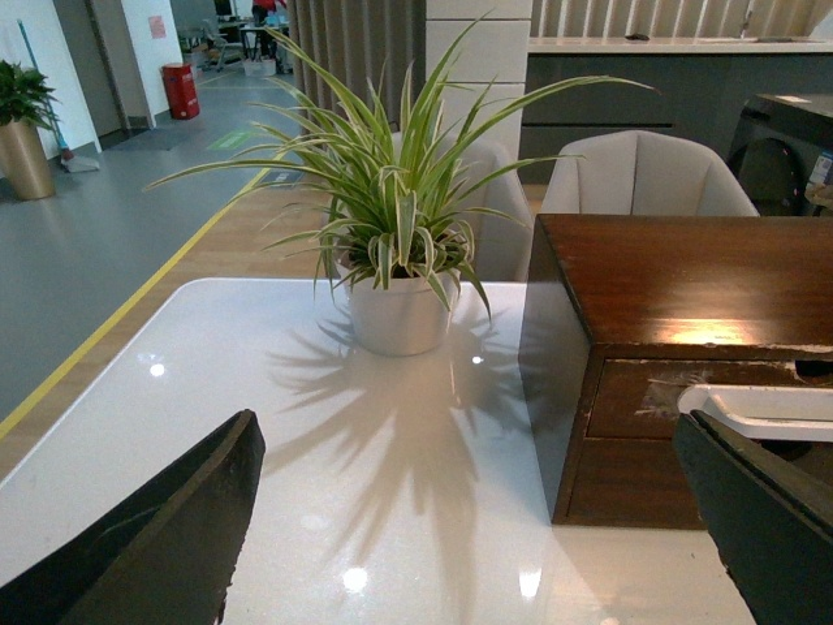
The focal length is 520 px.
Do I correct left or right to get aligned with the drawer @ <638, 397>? From what I can see, right.
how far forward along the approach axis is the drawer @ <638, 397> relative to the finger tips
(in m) About 0.226 meters, forward only.
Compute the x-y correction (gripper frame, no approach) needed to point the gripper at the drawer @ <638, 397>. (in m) The gripper should go 0.156 meters to the right and 0.172 meters down.
